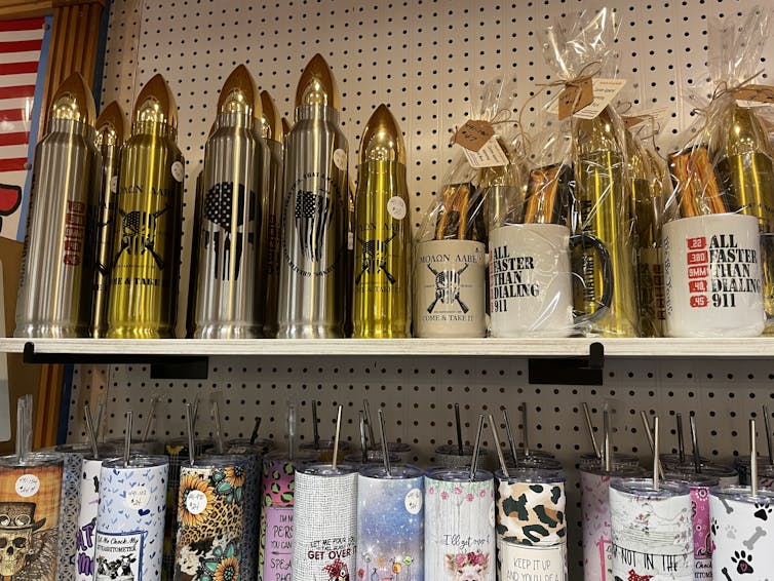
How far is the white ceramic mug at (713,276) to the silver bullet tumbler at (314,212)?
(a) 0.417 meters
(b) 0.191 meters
(a)
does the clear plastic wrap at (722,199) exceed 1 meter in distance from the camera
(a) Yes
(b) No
(b)
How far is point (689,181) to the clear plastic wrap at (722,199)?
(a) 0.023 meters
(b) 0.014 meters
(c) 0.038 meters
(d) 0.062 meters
(c)
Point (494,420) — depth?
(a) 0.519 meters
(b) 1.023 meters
(b)
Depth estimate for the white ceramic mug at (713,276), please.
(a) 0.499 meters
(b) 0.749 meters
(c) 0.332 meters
(b)
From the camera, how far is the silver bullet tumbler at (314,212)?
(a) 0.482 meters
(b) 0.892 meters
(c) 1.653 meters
(b)
